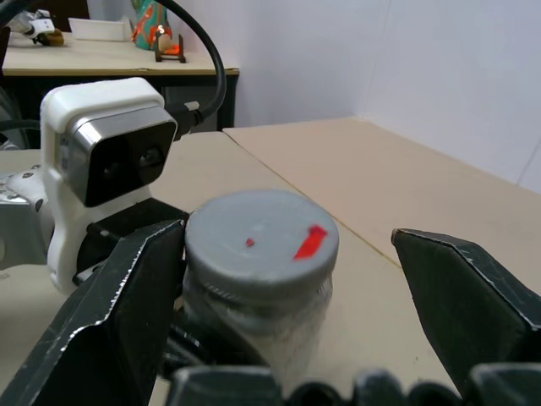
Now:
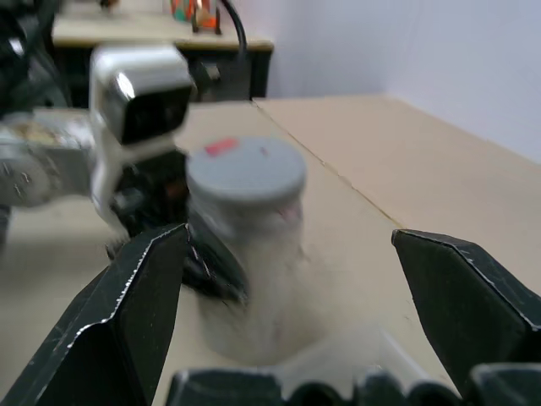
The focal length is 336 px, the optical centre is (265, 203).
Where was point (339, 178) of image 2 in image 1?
[323, 209]
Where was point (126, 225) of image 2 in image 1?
hidden
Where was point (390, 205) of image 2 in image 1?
[379, 237]
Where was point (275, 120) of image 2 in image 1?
[248, 149]
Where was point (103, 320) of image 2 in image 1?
on the gripper
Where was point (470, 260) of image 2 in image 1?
on the gripper
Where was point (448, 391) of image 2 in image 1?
on the gripper
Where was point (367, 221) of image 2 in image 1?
[359, 256]
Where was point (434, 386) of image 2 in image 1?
on the gripper
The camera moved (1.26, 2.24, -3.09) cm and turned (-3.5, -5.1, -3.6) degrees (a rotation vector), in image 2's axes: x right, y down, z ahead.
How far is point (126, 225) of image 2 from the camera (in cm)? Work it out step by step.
Same point in image 1: hidden, so can't triangulate
Depth by eye: about 19.6 cm
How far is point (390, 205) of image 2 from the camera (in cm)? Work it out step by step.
Same point in image 1: (379, 237)
Lens distortion: small
Without the rotation = (379, 237) rotated by (3.5, 5.1, 3.6) degrees = (411, 225)
Parallax in x = 411 - 390 = 21 px
Pixels from centre = 411 - 265 = 146 px
Depth = (focal length * move right - pixels from centre * move ahead) / parallax = (336 * 1.26 - 146 * (-3.09)) / 21 = (423.36 - (-451.14)) / 21 = 874.5 / 21 = 41.6 cm
